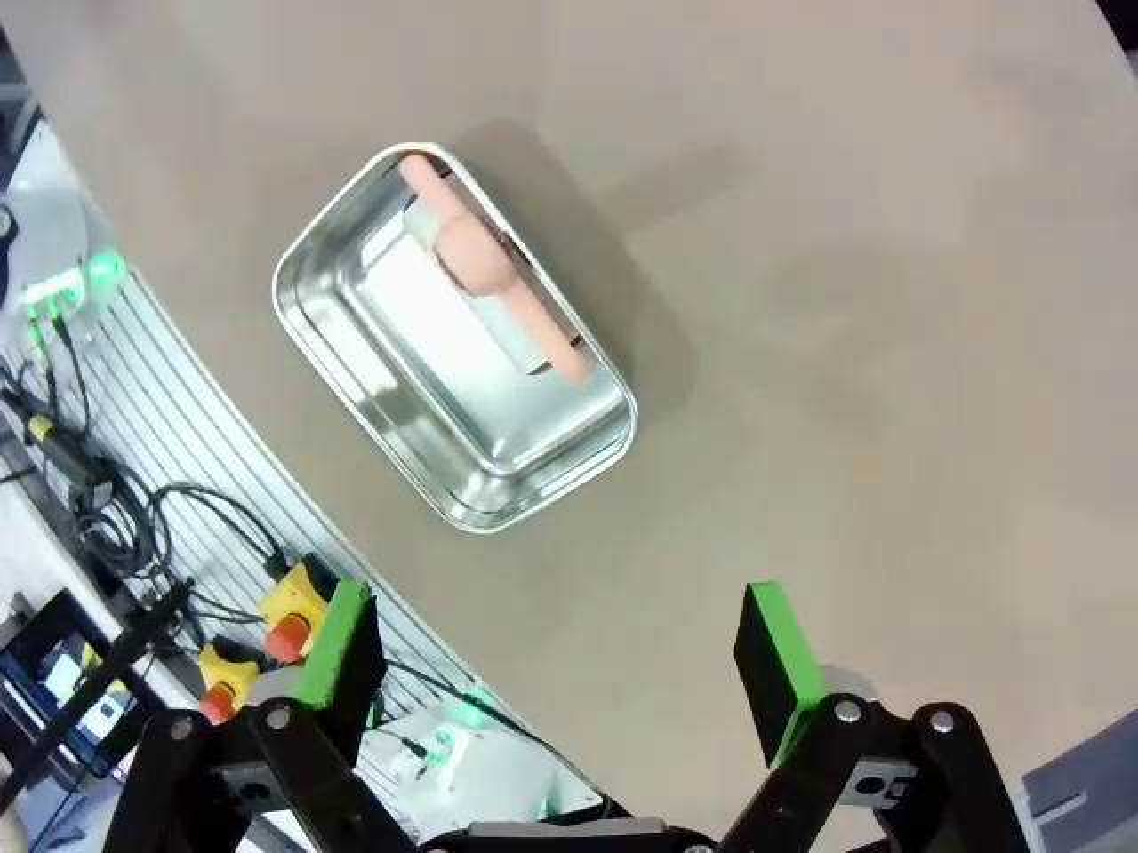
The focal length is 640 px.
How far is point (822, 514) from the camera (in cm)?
36.3
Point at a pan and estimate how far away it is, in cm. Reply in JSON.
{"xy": [454, 381], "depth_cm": 36.9}
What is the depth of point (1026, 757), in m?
0.420
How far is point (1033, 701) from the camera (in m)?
0.394
